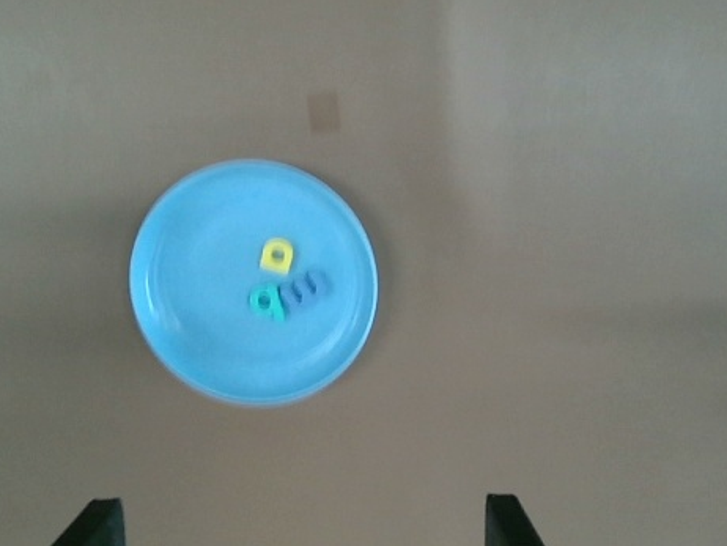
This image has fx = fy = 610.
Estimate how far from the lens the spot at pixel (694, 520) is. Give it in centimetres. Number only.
55.6

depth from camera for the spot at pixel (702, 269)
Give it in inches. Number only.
19.9

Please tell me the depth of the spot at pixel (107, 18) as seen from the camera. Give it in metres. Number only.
0.462

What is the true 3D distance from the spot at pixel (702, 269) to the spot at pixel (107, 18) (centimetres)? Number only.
51.4

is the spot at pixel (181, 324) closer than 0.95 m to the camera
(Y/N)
Y

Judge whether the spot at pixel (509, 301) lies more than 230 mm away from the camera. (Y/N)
Y

